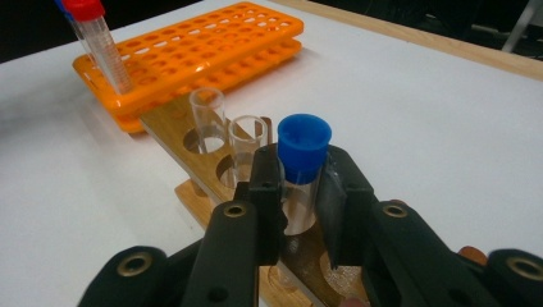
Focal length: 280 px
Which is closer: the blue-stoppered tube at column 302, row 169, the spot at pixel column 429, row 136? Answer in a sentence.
Depth-wise, of the blue-stoppered tube at column 302, row 169 and the spot at pixel column 429, row 136, the nearer is the blue-stoppered tube at column 302, row 169.

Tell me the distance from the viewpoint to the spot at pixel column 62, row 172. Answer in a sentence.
The spot at pixel column 62, row 172 sits 248 mm from the camera.

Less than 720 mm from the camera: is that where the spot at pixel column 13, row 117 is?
Yes.

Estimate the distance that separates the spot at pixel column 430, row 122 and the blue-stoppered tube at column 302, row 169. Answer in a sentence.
The spot at pixel column 430, row 122 and the blue-stoppered tube at column 302, row 169 are 243 mm apart.

